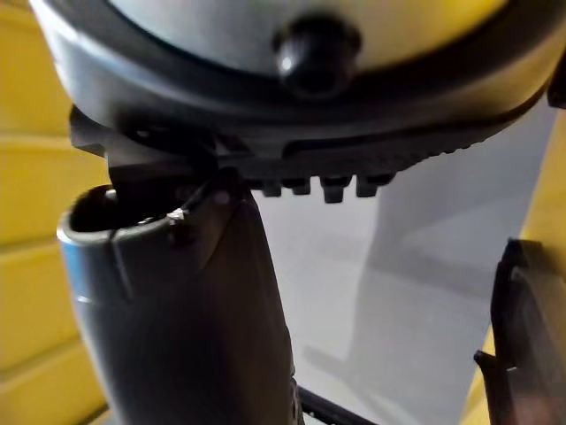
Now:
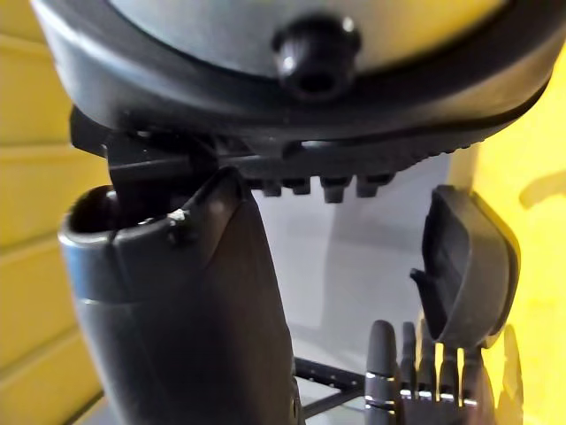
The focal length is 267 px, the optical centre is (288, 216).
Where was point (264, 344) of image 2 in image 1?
on the gripper
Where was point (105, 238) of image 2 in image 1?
on the gripper
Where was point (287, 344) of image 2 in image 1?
on the gripper
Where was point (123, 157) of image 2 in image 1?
on the gripper
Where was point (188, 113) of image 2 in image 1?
on the gripper
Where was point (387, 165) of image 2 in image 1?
on the gripper
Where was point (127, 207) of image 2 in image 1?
on the gripper
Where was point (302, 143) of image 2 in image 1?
on the gripper
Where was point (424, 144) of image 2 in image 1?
on the gripper
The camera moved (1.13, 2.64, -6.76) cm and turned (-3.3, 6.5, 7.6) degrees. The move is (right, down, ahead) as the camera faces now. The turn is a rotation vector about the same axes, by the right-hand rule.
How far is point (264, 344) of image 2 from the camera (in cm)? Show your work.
Same point in image 1: it moves with the camera, so can't triangulate
Depth by eye: about 7.4 cm
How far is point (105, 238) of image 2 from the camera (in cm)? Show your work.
Same point in image 1: it moves with the camera, so can't triangulate
Depth by eye: about 5.2 cm
